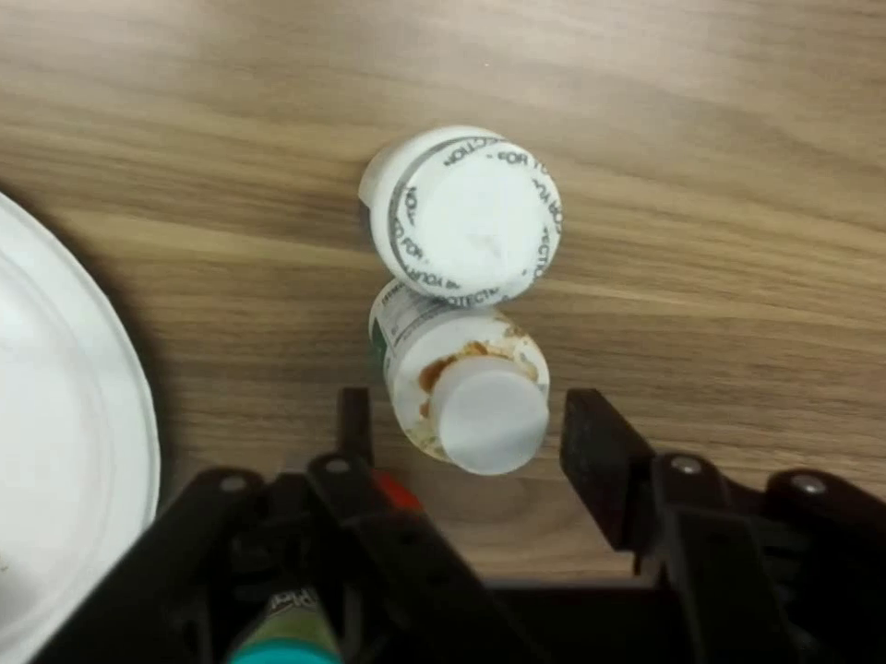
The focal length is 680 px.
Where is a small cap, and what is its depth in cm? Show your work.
Position in the image: (487, 415)
Endpoints: (428, 415), (548, 415)
Apparent size = 548 - 428 = 120 px
True size ~ 2.8 cm
Depth = focal length * true size / apparent size = 680 * 2.8 / 120 = 15.9 cm
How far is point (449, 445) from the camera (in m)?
0.159
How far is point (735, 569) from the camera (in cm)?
8.9
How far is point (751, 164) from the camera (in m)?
0.240
